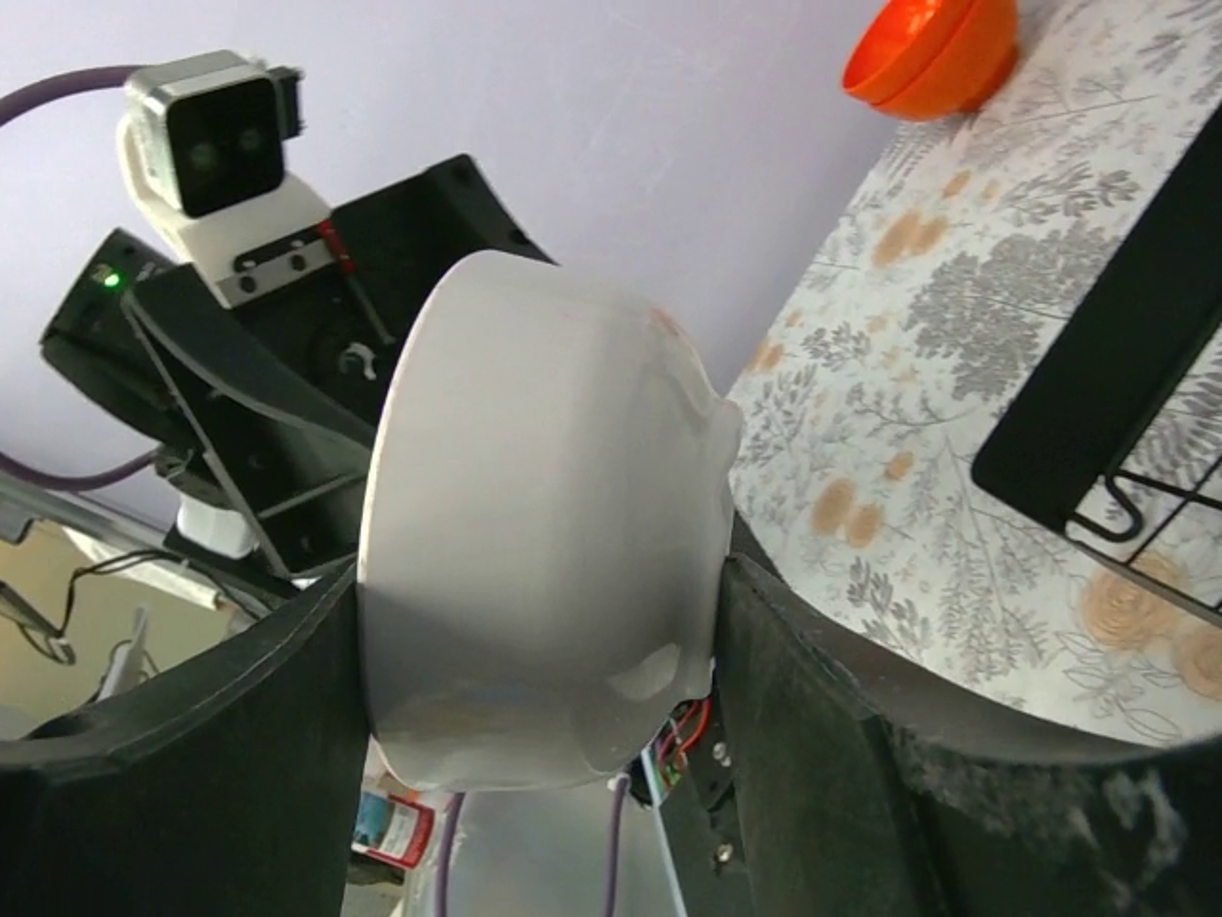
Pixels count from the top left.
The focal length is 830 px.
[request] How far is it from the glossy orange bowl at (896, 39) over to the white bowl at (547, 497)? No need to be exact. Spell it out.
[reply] Sixty-one centimetres
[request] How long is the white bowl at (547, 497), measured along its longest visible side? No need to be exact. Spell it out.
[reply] Nine centimetres
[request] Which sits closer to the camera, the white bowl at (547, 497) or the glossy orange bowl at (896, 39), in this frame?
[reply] The white bowl
